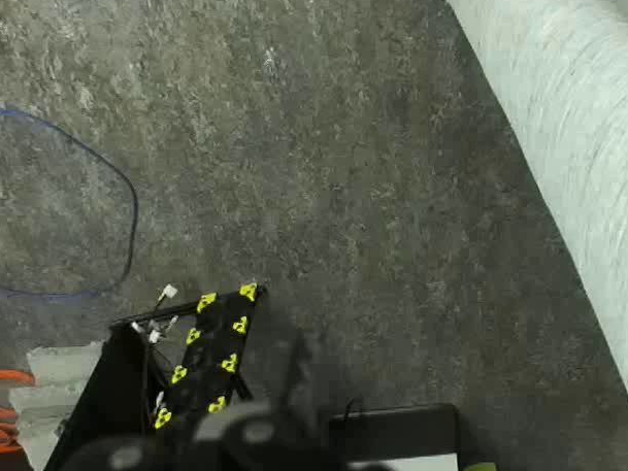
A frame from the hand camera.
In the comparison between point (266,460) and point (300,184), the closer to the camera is point (266,460).
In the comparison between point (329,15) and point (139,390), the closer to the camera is point (329,15).
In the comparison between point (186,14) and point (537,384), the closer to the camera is point (186,14).
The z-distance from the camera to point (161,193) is 1.55 m.
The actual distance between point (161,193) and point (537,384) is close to 0.95 m.
